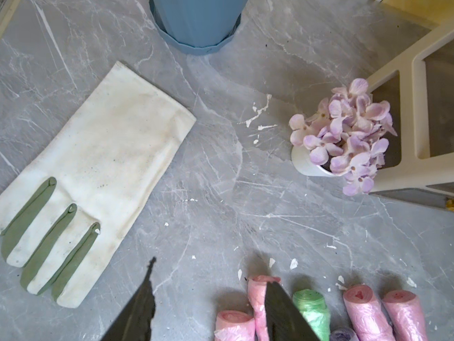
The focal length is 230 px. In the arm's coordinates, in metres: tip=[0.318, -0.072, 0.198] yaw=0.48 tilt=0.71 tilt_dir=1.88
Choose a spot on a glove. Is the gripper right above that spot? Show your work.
Glove: pixel (64, 214)
Going straight down, the gripper lands at: (184, 247)
Gap right in the picture ~ -0.135 m
Gap up in the picture ~ 0.037 m
Picture right, in the arm's axes = (cos(yaw), sin(yaw)) = (cos(0.48), sin(0.48)) = (0.887, 0.462)
Picture up, in the arm's axes = (-sin(yaw), cos(yaw)) = (-0.462, 0.887)
Move = gap right * picture right + gap up * picture up = -0.135 * (0.887, 0.462) + 0.037 * (-0.462, 0.887) = (-0.137, -0.030) m
New position = tip + move = (0.318, -0.072) + (-0.137, -0.030) = (0.181, -0.102) m
Distance to move = sqrt((-0.137)**2 + (-0.030)**2) = 0.140 m
Lined up (within 0.02 m)? 0.140 >= 0.02, so no
